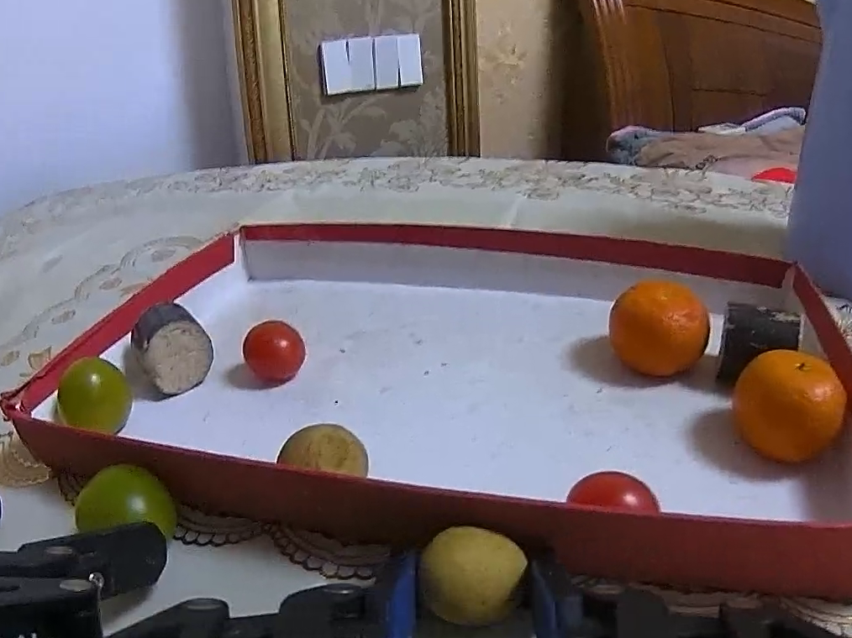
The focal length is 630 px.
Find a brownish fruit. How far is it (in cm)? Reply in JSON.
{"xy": [323, 452], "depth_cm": 18.4}
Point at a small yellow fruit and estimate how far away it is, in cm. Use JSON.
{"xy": [473, 574], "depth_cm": 13.6}
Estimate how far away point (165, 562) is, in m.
0.179
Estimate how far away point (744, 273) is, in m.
0.289
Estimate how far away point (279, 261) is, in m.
0.341
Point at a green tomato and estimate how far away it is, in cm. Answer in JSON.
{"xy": [124, 499], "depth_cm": 16.7}
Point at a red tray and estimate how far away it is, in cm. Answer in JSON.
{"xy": [700, 541], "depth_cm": 15.1}
